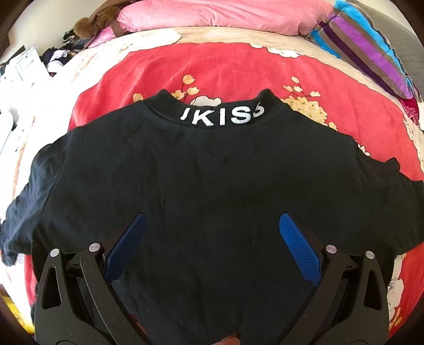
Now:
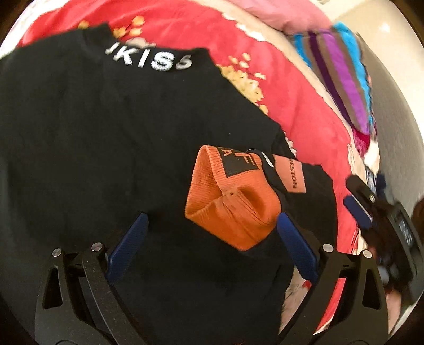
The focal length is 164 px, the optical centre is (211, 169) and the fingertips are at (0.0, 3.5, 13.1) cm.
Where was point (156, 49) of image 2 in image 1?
[229, 105]
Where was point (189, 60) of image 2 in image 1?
[261, 106]
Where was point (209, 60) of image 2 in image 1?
[276, 99]
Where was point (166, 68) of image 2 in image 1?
[246, 121]
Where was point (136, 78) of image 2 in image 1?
[224, 138]
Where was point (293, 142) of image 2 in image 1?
[364, 145]
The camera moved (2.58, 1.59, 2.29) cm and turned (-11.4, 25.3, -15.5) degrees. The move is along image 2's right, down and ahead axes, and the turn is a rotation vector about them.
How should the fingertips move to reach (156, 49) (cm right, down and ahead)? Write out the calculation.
In image 1: (229, 105)
Lens distortion: too large to triangulate
Estimated depth ~ 12.1 cm
Right of the camera ~ -5.4 cm
Down from the camera ~ -11.6 cm
From the fingertips = (right, down, depth) - fingertips = (-5.4, -11.6, 12.1) - (0.0, 3.5, 13.1) = (-5.4, -15.1, -1.0) cm
Is that point where the fingertips would close? no
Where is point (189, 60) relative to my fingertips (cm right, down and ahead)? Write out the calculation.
In image 1: (261, 106)
Lens distortion: too large to triangulate
Estimated depth ~ 14.2 cm
Right of the camera ~ -2.3 cm
Down from the camera ~ -11.2 cm
From the fingertips = (right, down, depth) - fingertips = (-2.3, -11.2, 14.2) - (0.0, 3.5, 13.1) = (-2.3, -14.7, 1.1) cm
Is that point where the fingertips would close? no
